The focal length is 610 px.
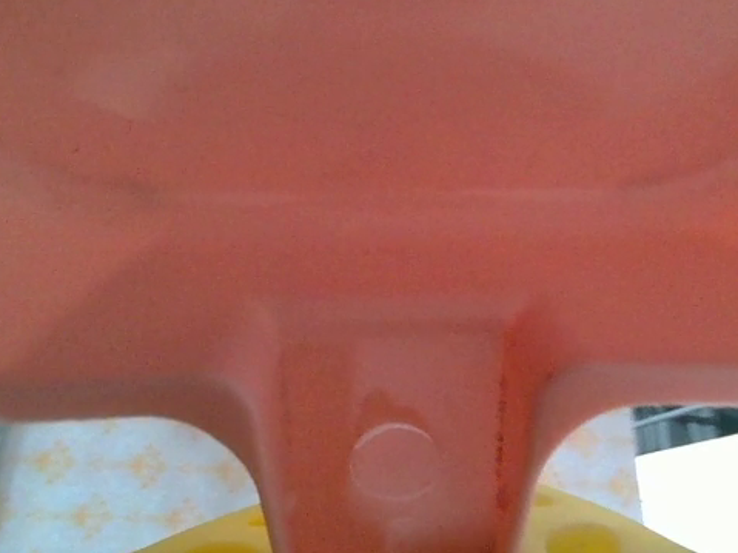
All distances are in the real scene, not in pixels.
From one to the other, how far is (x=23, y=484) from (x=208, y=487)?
0.810 ft

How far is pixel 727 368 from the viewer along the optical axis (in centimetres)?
5.3

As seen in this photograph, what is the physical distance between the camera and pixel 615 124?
7.2cm

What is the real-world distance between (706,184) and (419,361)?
0.141 feet

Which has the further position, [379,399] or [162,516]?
[162,516]

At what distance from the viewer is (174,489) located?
2.834 ft

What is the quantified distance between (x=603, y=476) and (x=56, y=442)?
81.9 cm

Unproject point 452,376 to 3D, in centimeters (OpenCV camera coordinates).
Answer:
(0.8, 1.0, 5.8)

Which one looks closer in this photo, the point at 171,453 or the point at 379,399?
the point at 379,399

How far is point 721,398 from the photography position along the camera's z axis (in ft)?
0.173

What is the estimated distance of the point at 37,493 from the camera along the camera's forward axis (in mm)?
836

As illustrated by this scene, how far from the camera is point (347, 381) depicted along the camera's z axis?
5.8 centimetres

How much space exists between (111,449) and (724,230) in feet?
3.074

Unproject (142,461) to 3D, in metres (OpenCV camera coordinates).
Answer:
(-0.324, 0.265, 0.872)

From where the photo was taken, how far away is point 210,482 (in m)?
0.874

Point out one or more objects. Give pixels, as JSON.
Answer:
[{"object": "dustpan", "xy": [396, 140]}]

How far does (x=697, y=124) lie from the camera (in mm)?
72
